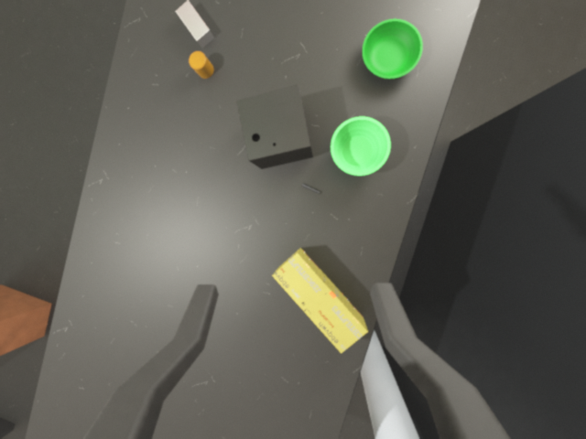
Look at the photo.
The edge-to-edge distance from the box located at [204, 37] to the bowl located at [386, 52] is 9.6 inches.
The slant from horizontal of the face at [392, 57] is 0 deg.
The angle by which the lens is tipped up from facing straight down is 7 deg.
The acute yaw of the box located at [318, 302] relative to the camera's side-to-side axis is 47 deg.
